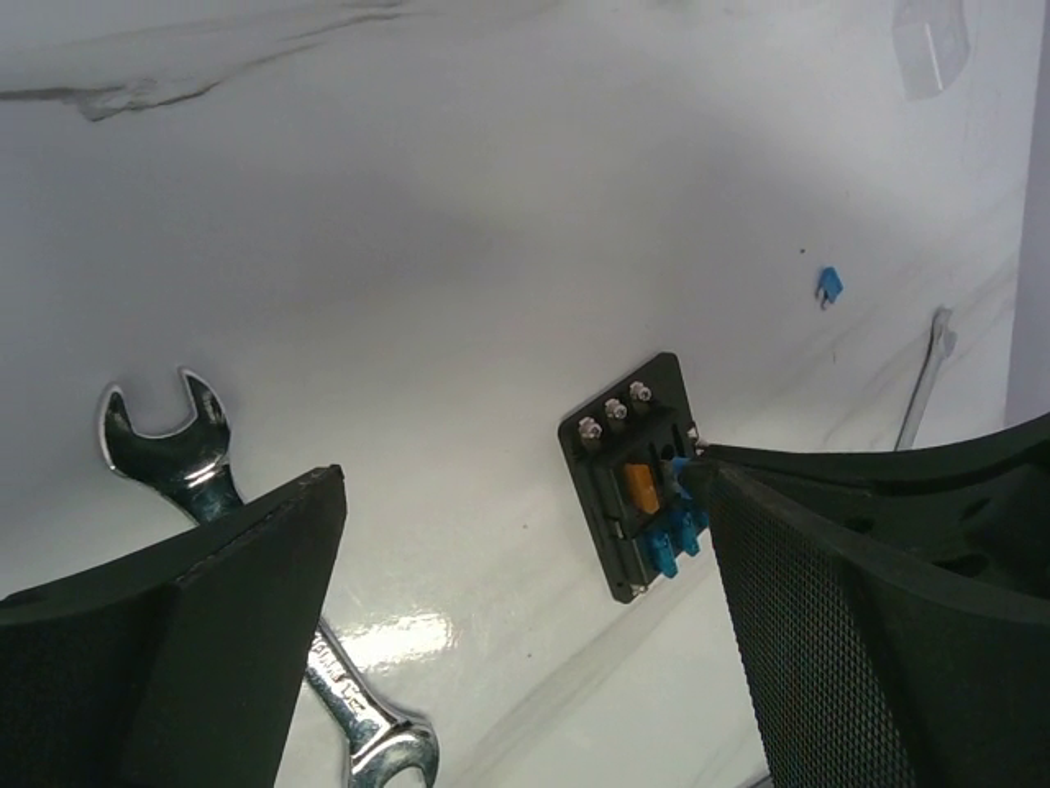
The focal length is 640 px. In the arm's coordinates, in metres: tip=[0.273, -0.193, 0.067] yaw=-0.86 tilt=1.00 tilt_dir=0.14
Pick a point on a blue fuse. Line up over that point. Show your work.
Blue fuse: at (658, 542)
Going straight down, the gripper lands at: (377, 442)
Offset right in the picture ≈ 0.103 m
Offset up in the picture ≈ -0.046 m
Picture right, in the arm's axes = (cos(yaw), sin(yaw)) = (cos(-0.86), sin(-0.86)) = (0.652, -0.758)
Picture up, in the arm's axes = (-sin(yaw), cos(yaw)) = (0.758, 0.652)
Move = offset right · picture right + offset up · picture up = 0.103 · (0.652, -0.758) + (-0.046) · (0.758, 0.652) = (0.032, -0.108) m
Goal = tip + move = (0.273, -0.193) + (0.032, -0.108) = (0.305, -0.301) m
Distance to move = √(0.032² + (-0.108)²) = 0.113 m
Lined up already (within 0.02 m)? 0.113 ≥ 0.02, so no
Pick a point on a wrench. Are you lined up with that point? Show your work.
Wrench: at (184, 463)
Going straight down, the gripper lands at: (377, 442)
Offset right in the picture ≈ -0.054 m
Offset up in the picture ≈ 0.000 m
Picture right, in the arm's axes = (cos(yaw), sin(yaw)) = (cos(-0.86), sin(-0.86)) = (0.652, -0.758)
Picture up, in the arm's axes = (-sin(yaw), cos(yaw)) = (0.758, 0.652)
Move = offset right · picture right + offset up · picture up = -0.054 · (0.652, -0.758) + 0.000 · (0.758, 0.652) = (-0.035, 0.041) m
Goal = tip + move = (0.273, -0.193) + (-0.035, 0.041) = (0.238, -0.152) m
Distance to move = √((-0.035)² + 0.041²) = 0.054 m
Lined up (within 0.02 m)? 0.054 ≥ 0.02, so no
